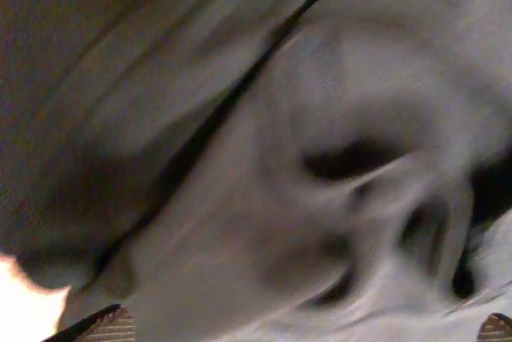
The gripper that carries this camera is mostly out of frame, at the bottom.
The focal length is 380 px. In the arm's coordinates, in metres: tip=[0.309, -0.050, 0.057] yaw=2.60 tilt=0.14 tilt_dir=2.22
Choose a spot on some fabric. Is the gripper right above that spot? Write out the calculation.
Fabric: at (334, 171)
Spot straight below the gripper: (285, 197)
Offset right in the image: about 0.020 m
Offset up in the image: about 0.011 m
Image right, in the arm's axes = (cos(yaw), sin(yaw)) = (cos(2.60), sin(2.60)) = (-0.857, 0.516)
Image up, in the arm's axes = (-sin(yaw), cos(yaw)) = (-0.516, -0.857)
Move = offset right * image right + offset up * image up = 0.020 * (-0.857, 0.516) + 0.011 * (-0.516, -0.857) = (-0.023, 0.001) m
Goal = tip + move = (0.309, -0.050) + (-0.023, 0.001) = (0.286, -0.049) m
Distance to move = sqrt((-0.023)^2 + 0.001^2) = 0.023 m
Lined up (within 0.02 m)? 0.023 >= 0.02, so no
